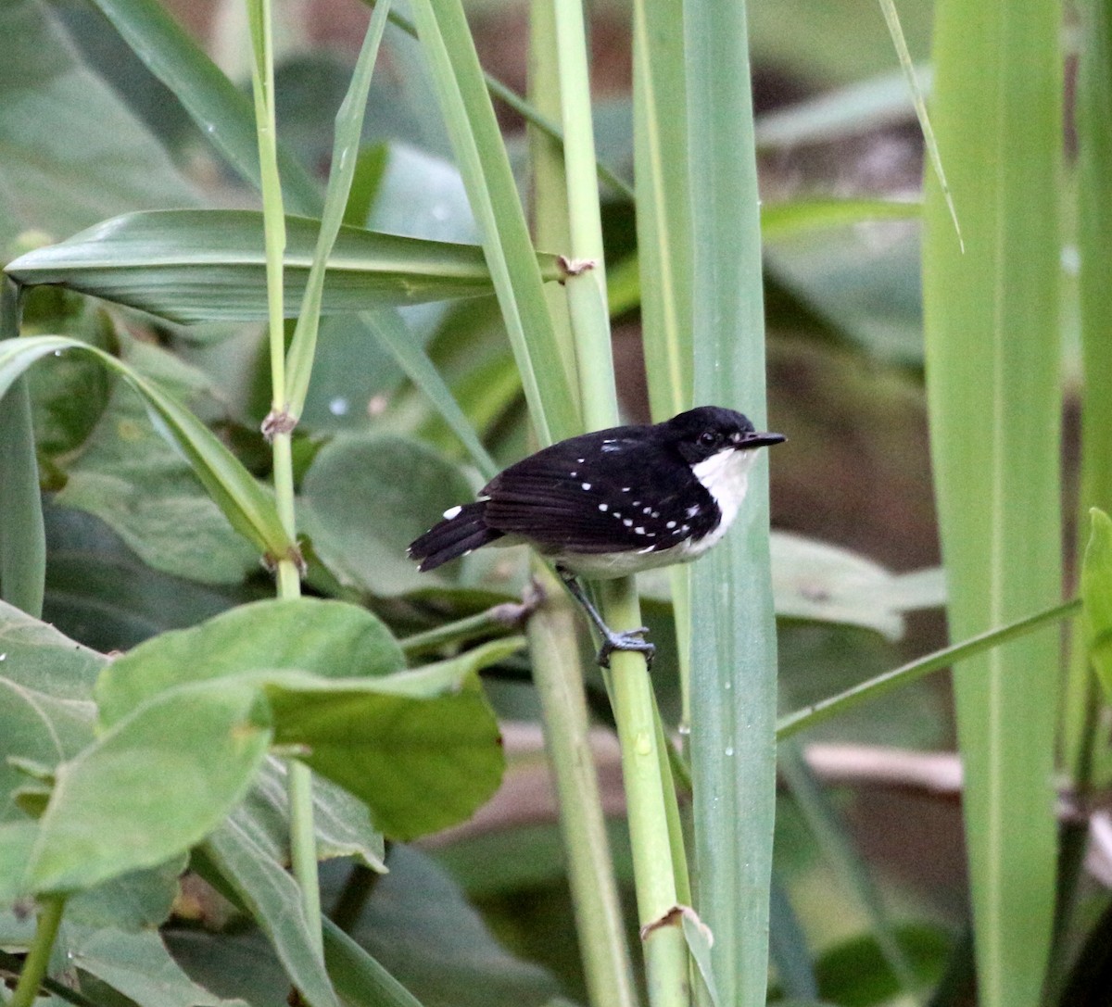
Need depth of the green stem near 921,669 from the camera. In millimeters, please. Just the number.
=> 553
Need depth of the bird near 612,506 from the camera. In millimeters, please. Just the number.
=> 667
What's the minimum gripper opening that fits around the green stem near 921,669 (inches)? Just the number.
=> 0.2
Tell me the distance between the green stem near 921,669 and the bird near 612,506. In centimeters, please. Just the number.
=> 15.3
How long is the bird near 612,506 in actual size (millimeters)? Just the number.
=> 137
